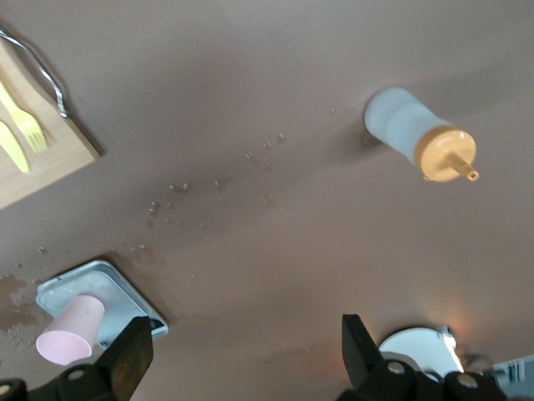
How much is the width of the bottle in millimeters? Leave out the unit.
51

Say which is more distant from the camera: the bottle or the small scale.
small scale

